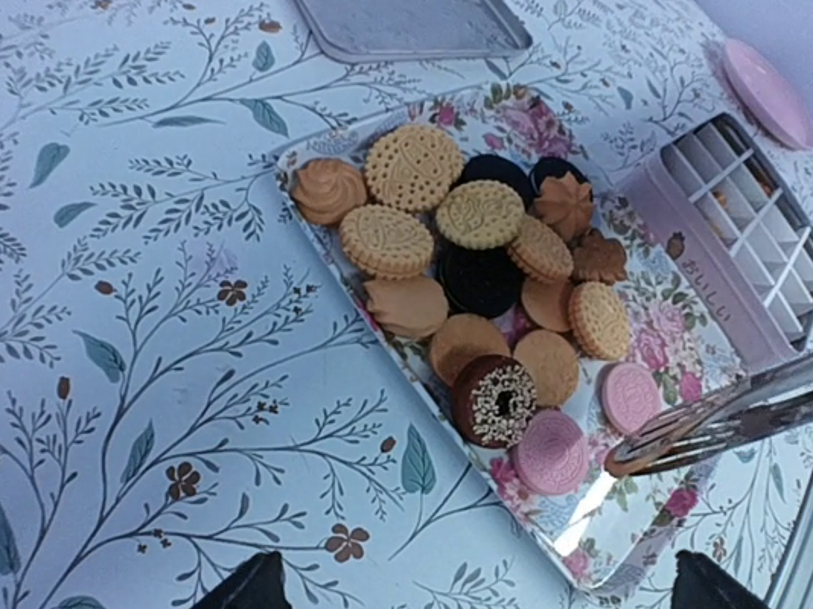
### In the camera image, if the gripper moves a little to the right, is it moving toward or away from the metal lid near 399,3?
away from

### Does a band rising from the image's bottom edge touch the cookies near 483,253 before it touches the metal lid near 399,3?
yes

